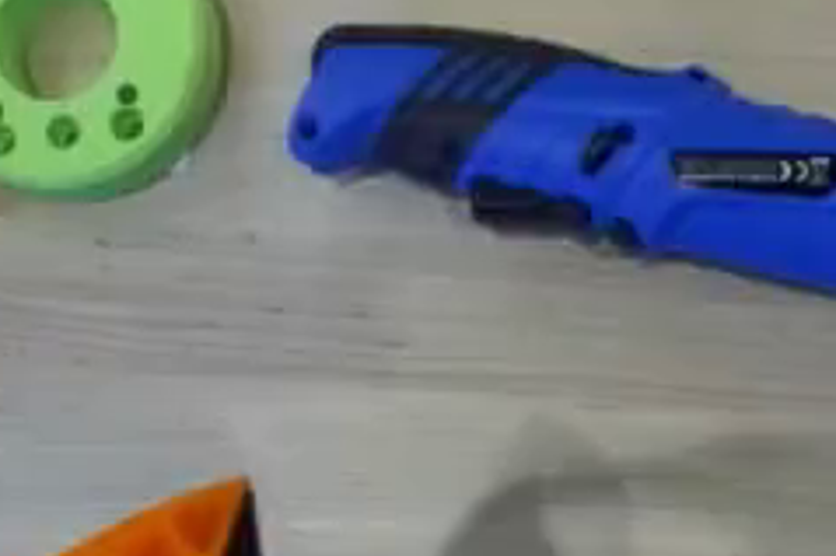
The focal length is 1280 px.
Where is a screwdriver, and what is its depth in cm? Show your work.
Pixel: (648, 169)
Edges: (672, 261), (709, 76)
Span in pixels = √((709 − 672)² + (261 − 76)²) = 189 px
True span ≈ 5.2 cm
Depth = focal length × true span / span in pixels = 1280 × 5.2 / 189 = 35.2 cm
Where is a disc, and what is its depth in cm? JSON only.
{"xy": [75, 47], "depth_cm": 39.1}
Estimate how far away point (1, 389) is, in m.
0.390
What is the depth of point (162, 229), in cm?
39.1
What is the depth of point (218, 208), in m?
0.390
